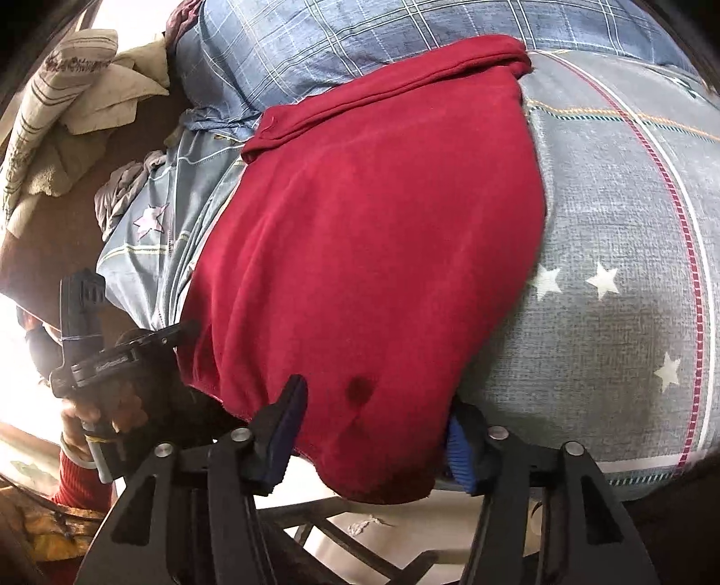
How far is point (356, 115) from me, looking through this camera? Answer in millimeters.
232 mm.
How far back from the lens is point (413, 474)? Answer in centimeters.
10.5 cm.
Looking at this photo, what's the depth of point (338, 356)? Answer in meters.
0.137 m.
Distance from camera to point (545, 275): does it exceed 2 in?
Yes.
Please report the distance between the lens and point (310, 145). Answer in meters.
0.249 m.
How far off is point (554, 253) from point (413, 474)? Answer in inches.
4.7 in.
